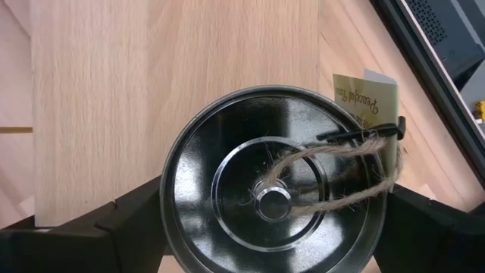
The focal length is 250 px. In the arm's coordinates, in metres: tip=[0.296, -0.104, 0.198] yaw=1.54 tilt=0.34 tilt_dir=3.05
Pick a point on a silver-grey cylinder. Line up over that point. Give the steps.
Silver-grey cylinder: pixel (273, 205)
Spot straight below the gripper: (264, 179)
Gap right in the picture: about 0.000 m
Gap up in the picture: about -0.003 m
Picture right, in the arm's axes = (cos(yaw), sin(yaw)) = (cos(1.54), sin(1.54)) = (0.031, 1.000)
Picture up, in the arm's axes = (-sin(yaw), cos(yaw)) = (-1.000, 0.031)
Move = gap right * picture right + gap up * picture up = 0.000 * (0.031, 1.000) + (-0.003) * (-1.000, 0.031) = (0.003, 0.000) m
Goal = tip + move = (0.296, -0.104) + (0.003, 0.000) = (0.299, -0.104) m
Length of the move = sqrt(0.003^2 + 0.000^2) = 0.003 m
Lined up already (within 0.02 m)? 0.003 < 0.02, so yes
